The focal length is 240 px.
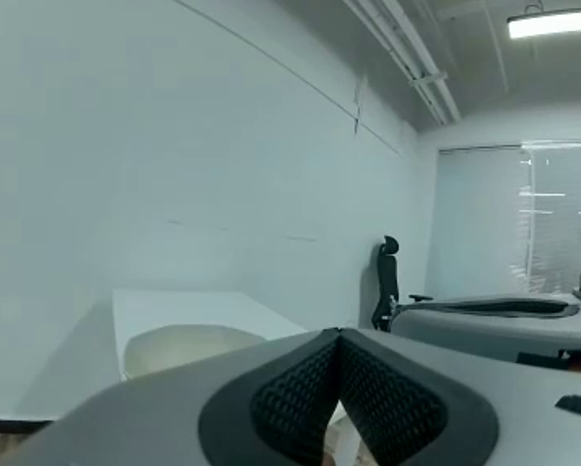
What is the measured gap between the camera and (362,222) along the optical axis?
2.415 metres

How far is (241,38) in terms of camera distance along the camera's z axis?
1.317 meters

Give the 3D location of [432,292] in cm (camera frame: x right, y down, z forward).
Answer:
(210.7, 94.0, 328.7)

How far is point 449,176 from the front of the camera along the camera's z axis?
3183 millimetres

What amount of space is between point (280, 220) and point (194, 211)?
23.63 inches

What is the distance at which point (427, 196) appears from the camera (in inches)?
132.58

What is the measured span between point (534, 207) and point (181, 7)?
4.125 m

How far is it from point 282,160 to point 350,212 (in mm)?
925

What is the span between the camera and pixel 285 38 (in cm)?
154.2

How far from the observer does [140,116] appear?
1.044 metres

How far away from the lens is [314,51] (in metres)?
1.755

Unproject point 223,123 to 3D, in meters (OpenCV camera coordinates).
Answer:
(-0.398, -0.622, 1.342)

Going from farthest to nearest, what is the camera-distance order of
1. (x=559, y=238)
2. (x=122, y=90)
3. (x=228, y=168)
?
1. (x=559, y=238)
2. (x=228, y=168)
3. (x=122, y=90)

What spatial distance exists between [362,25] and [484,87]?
2.256 metres

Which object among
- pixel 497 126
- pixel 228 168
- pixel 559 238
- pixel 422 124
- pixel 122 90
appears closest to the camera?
pixel 122 90

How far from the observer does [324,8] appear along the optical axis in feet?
5.826

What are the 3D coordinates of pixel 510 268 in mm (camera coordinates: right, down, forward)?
(2886, 526, 2479)

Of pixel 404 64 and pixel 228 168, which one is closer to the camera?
pixel 228 168

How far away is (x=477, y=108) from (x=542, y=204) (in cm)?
176.2

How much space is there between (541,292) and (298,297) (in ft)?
10.250

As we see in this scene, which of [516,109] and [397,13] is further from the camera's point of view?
[516,109]

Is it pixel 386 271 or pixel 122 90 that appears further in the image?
pixel 386 271

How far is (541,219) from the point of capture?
2189 mm
